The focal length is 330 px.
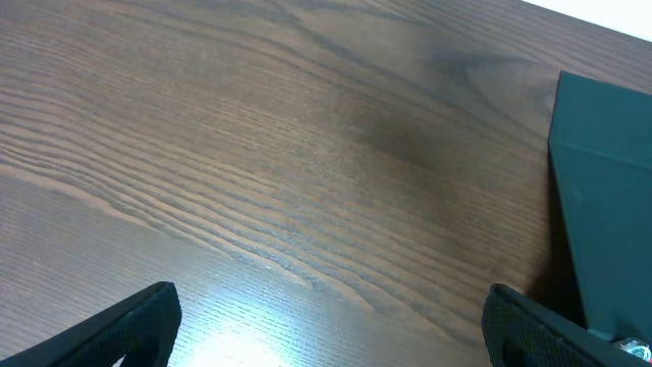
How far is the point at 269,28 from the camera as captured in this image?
0.342 meters

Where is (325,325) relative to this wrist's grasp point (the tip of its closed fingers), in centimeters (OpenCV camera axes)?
(-0.2, 9.3, 20.0)

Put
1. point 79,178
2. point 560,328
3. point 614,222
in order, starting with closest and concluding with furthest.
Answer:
point 560,328
point 614,222
point 79,178

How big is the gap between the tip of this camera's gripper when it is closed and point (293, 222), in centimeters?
21.7

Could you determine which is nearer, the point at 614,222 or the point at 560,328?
the point at 560,328

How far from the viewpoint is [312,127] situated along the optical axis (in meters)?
0.325

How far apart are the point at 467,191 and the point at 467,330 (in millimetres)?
128

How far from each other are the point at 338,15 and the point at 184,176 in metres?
0.227

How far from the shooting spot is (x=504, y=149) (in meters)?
0.325

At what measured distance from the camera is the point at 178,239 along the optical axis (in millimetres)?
305

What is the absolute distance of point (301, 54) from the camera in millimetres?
338

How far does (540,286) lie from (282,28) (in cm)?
35.7

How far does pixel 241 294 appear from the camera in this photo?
0.979 feet

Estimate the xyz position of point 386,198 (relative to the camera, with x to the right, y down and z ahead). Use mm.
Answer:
(55, 13, 315)

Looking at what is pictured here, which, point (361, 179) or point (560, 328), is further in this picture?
point (361, 179)

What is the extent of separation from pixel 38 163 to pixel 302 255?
269mm

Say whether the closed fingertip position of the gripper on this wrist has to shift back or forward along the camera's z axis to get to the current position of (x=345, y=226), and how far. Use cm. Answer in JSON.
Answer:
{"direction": "forward", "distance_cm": 21.5}

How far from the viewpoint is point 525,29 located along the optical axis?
0.347 m

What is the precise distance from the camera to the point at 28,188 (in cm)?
31.0

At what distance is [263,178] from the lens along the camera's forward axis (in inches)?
12.44

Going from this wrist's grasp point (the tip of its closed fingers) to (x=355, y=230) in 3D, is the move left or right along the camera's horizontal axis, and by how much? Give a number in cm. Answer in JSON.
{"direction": "right", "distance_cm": 2.6}

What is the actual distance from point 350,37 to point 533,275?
0.293 m

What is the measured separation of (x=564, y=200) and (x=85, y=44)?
1.585ft

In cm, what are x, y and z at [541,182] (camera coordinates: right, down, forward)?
(20.8, -0.1, 32.0)

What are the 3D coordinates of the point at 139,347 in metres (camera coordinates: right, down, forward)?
(-0.045, 0.039, 0.078)

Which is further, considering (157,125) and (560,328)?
(157,125)

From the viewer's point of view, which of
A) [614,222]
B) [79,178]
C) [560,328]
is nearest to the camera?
[560,328]
